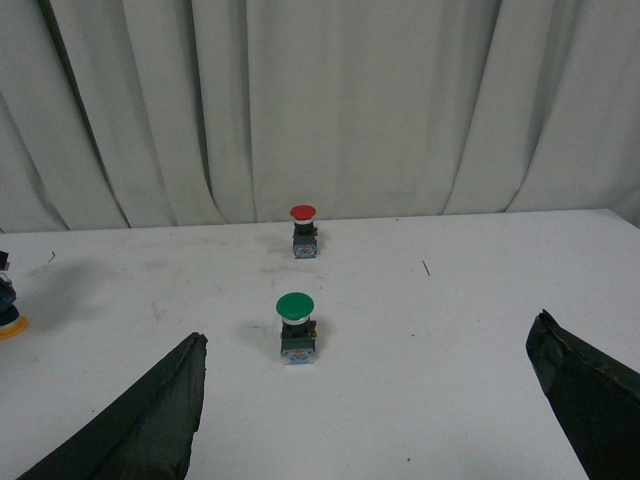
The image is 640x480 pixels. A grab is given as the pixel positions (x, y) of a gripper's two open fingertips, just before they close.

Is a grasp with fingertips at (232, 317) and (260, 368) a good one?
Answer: No

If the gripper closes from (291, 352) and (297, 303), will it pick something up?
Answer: Yes

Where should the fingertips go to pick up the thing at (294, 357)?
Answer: [[267, 328], [325, 323]]

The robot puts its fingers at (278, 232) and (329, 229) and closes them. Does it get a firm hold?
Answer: Yes

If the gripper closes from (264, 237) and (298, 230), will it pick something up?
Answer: No

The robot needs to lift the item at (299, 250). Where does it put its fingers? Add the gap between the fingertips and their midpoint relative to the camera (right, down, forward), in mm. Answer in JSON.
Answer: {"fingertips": [[286, 232], [320, 225]], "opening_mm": 53, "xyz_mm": [-25, -24, 597]}

